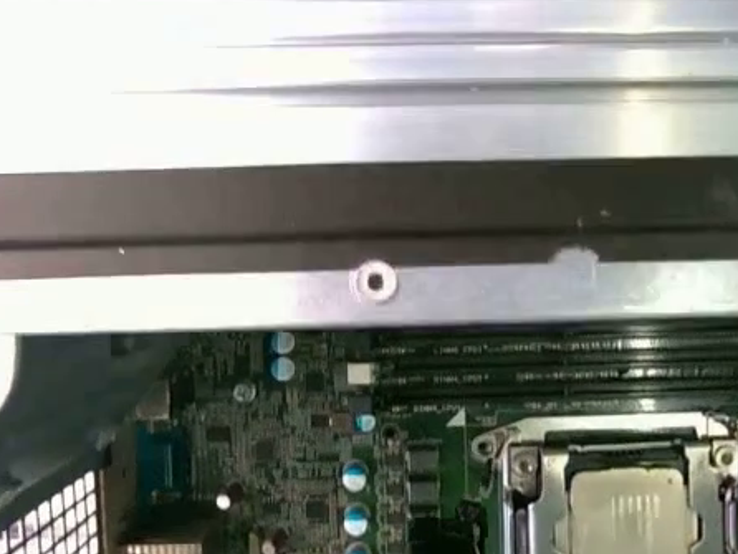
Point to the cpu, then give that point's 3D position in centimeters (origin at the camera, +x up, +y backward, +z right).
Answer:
(632, 518), at (-8.2, -21.5, 8.9)

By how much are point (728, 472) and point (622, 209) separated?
7.36 inches

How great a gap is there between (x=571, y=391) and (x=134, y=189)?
183mm

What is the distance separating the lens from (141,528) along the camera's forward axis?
0.21 m

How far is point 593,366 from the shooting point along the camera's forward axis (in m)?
0.22

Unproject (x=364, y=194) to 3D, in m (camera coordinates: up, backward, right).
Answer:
(0.009, -0.075, 0.000)

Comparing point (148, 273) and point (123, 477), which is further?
point (123, 477)

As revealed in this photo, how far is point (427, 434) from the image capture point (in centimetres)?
22.5

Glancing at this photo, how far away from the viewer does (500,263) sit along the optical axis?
7.5 centimetres

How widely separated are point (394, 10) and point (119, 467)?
18.3cm

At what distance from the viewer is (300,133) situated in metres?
0.24

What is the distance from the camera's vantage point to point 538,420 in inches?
8.82

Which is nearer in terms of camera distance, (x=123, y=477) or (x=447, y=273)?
(x=447, y=273)

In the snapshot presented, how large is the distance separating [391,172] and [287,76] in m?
0.18

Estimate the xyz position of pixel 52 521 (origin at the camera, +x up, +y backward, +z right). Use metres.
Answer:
(-0.062, -0.166, -0.080)

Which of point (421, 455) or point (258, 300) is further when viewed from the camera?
point (421, 455)

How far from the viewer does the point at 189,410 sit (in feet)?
0.75

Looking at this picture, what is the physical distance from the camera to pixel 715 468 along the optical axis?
0.712 feet
